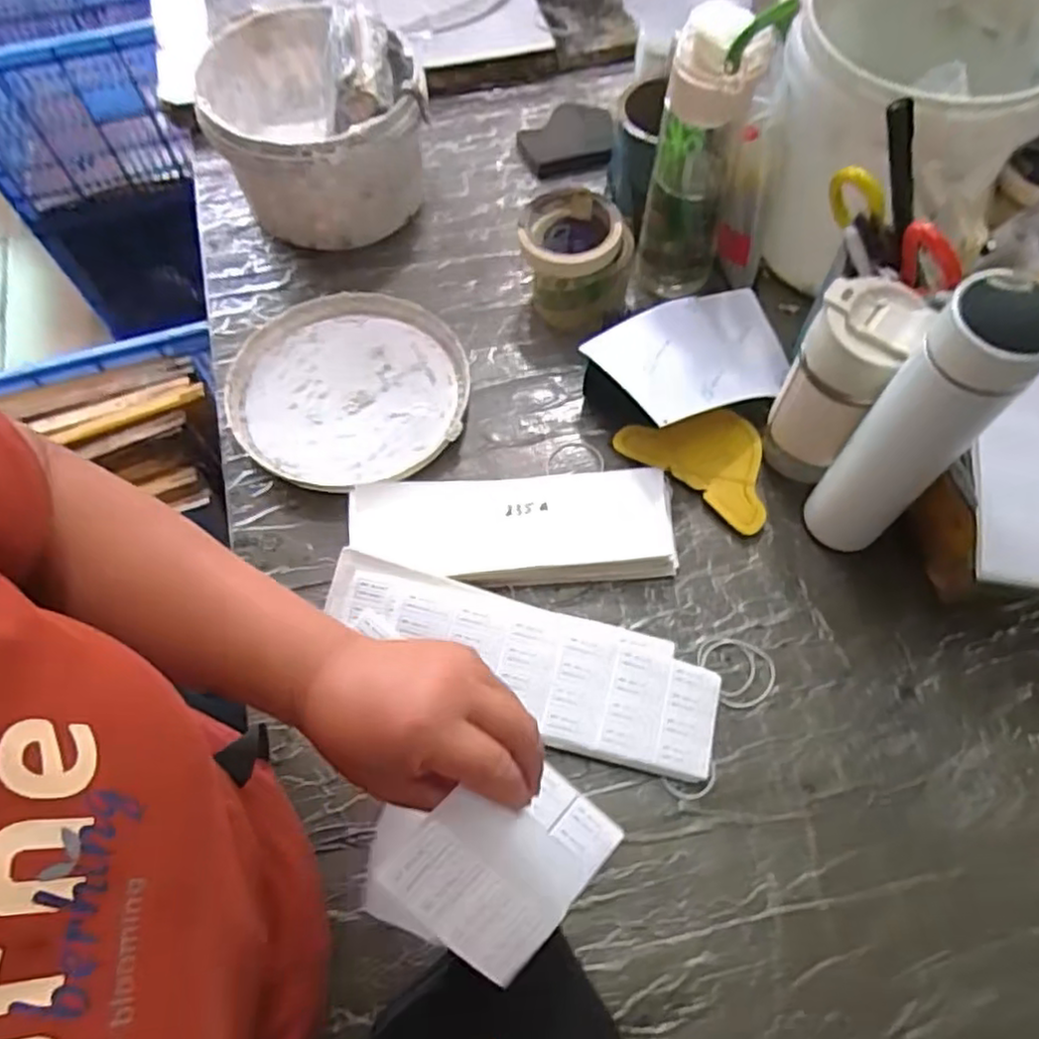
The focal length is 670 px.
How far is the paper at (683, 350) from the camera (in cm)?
60.3
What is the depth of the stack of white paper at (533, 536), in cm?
56.2
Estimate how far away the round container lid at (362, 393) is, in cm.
62.4
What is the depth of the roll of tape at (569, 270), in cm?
63.6
